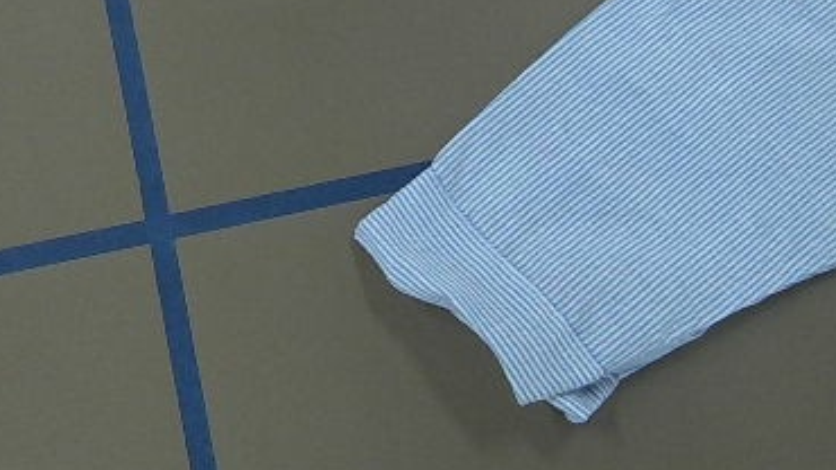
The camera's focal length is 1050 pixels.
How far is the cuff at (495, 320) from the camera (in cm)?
40.4
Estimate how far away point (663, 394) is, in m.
0.417
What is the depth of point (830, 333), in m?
0.423
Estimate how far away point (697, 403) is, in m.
0.417
